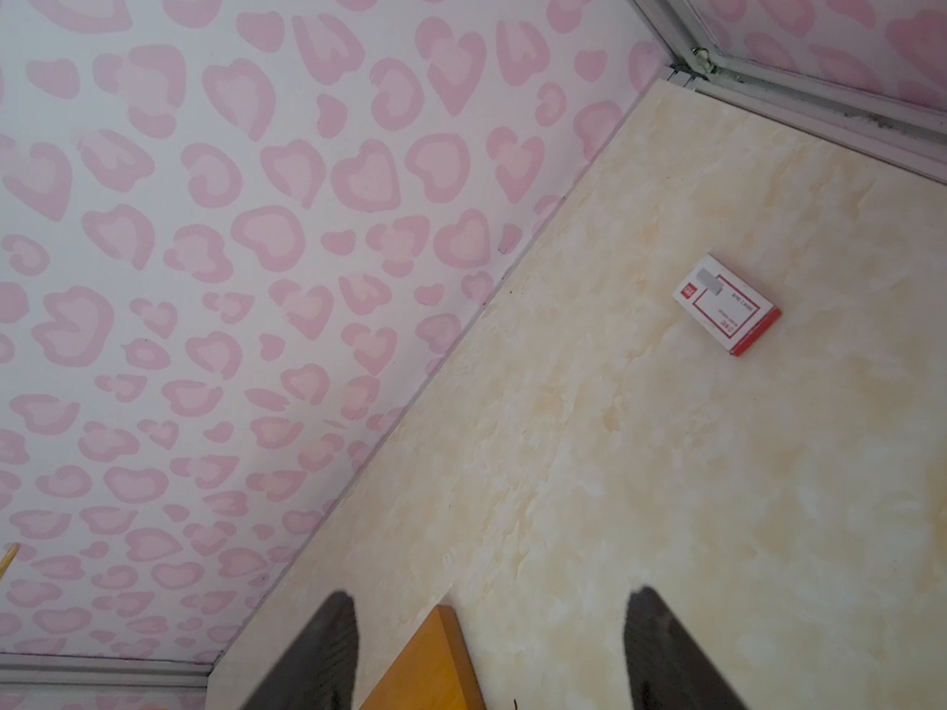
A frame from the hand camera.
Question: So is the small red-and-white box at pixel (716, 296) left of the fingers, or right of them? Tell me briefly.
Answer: Confirmed: right.

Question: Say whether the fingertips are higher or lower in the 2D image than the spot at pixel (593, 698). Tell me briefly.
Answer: In the 2D image, the fingertips appear higher than the spot at pixel (593, 698).

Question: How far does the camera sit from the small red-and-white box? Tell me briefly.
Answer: The small red-and-white box sits about 36 centimetres away.

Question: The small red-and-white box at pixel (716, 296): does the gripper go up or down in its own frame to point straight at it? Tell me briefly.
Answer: It's down.

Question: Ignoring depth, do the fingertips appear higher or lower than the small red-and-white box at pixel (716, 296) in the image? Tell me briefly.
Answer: The fingertips are lower in the image.

